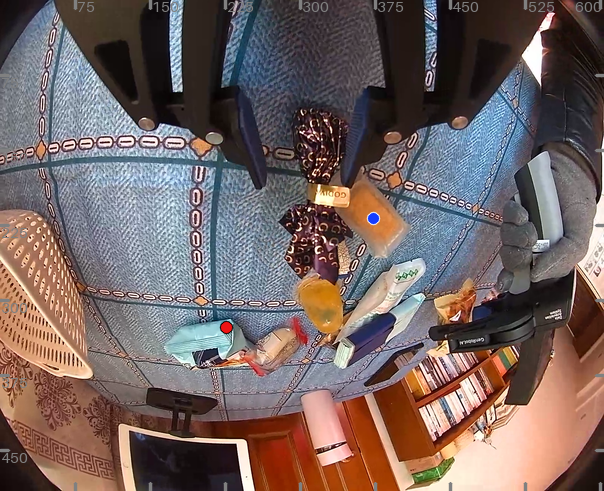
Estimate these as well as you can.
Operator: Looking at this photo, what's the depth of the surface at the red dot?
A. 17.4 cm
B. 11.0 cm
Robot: A. 17.4 cm
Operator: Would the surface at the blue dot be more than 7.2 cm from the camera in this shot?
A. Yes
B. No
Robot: A. Yes
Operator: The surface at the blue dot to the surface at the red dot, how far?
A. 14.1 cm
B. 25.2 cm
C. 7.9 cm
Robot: A. 14.1 cm
